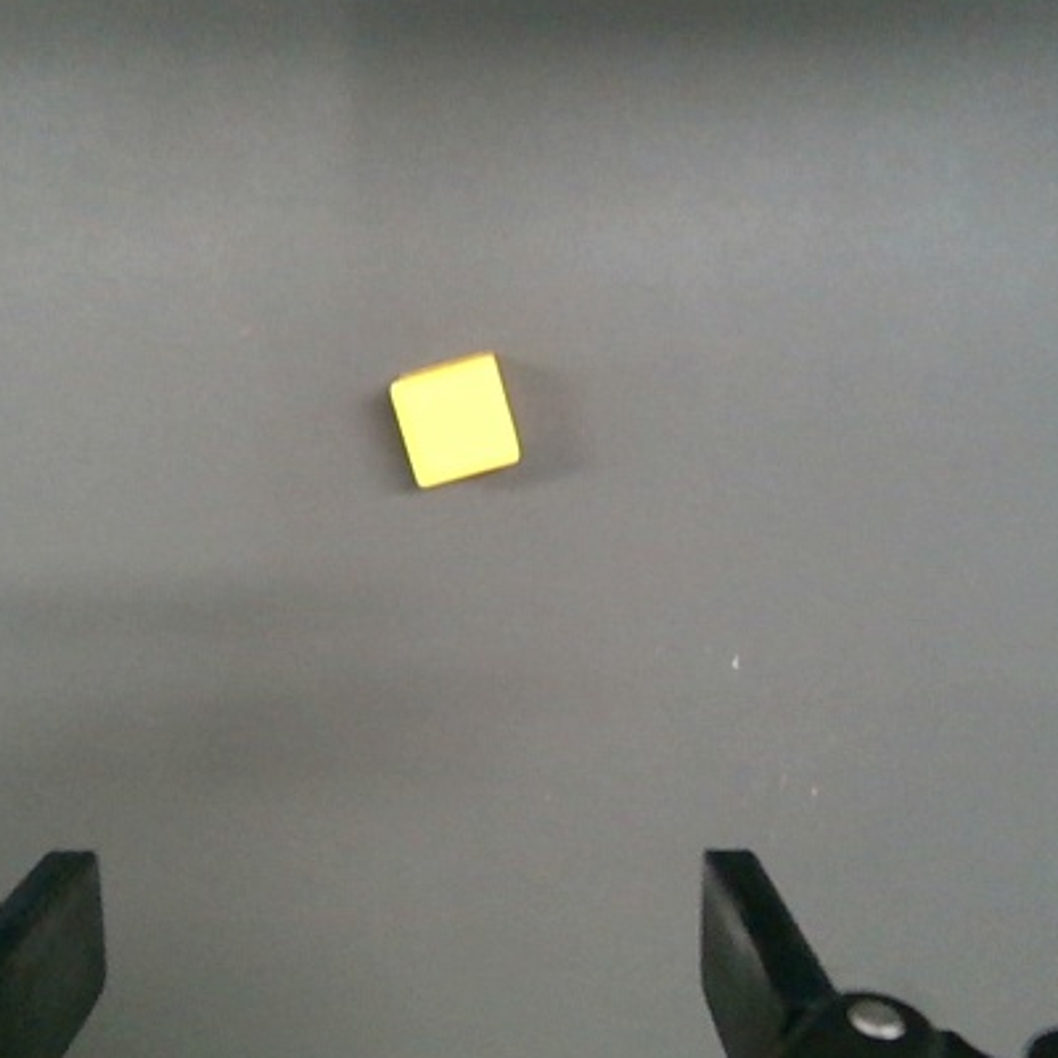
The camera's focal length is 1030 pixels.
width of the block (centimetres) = 5.0
